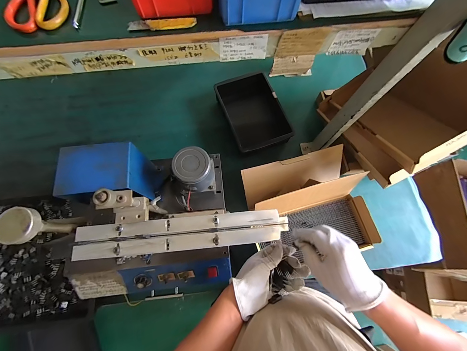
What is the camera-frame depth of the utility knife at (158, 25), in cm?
31.5
